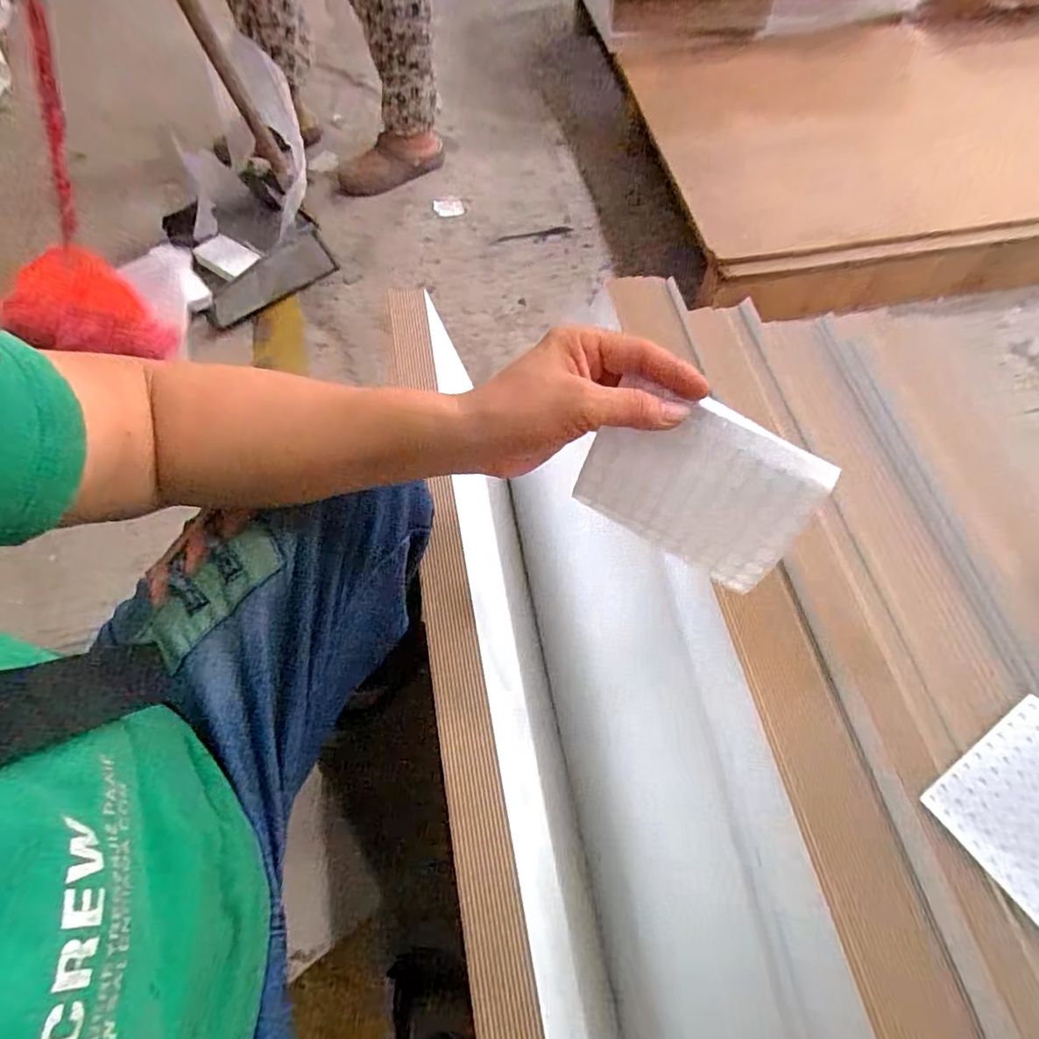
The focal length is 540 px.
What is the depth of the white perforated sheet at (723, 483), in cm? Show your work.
Endpoints: (598, 431), (792, 544)
Real size ≈ 13.0 cm
Size in the image = √((792 − 598)² + (544 − 431)²) = 225 px
Distance = focal length × real size / size in the image = 540 × 13.0 / 225 = 31.2 cm
